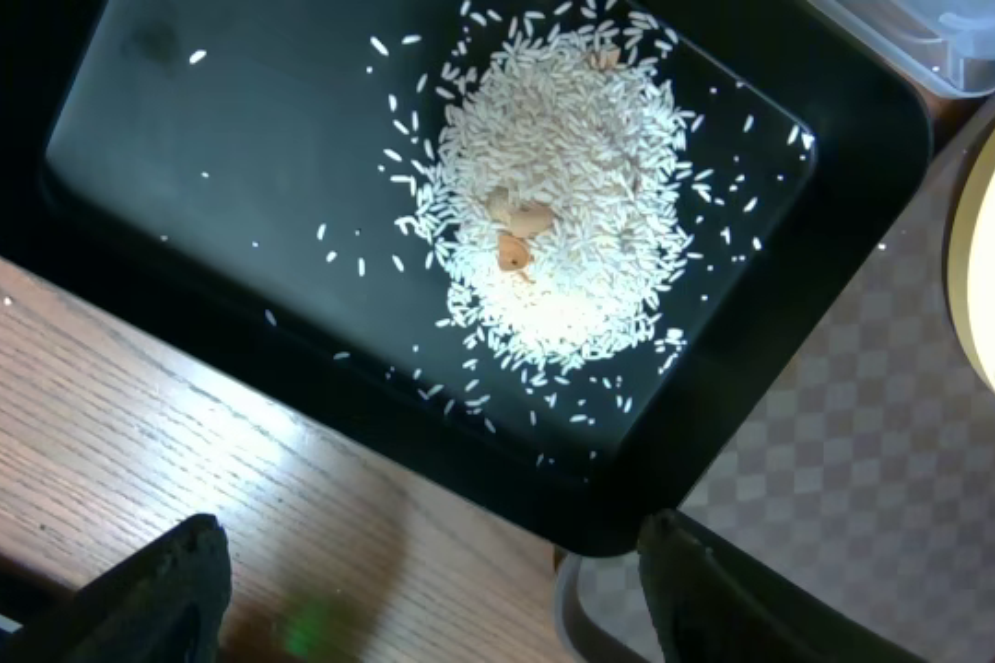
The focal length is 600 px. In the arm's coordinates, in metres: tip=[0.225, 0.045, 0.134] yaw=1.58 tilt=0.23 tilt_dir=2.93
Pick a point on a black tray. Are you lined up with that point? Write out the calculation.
Black tray: pixel (83, 126)
Where the gripper would land: (409, 333)
Offset right in the image ≈ -0.115 m
Offset up in the image ≈ 0.075 m
Image right, in the arm's axes = (cos(yaw), sin(yaw)) = (cos(1.58), sin(1.58)) = (-0.009, 1.000)
Image up, in the arm's axes = (-sin(yaw), cos(yaw)) = (-1.000, -0.009)
Move = offset right × image right + offset up × image up = -0.115 × (-0.009, 1.000) + 0.075 × (-1.000, -0.009) = (-0.074, -0.116) m
Target = tip + move = (0.225, 0.045) + (-0.074, -0.116) = (0.151, -0.071) m
Length of the move = √((-0.074)² + (-0.116)²) = 0.138 m
Lined up (within 0.02 m)? 0.138 ≥ 0.02, so no
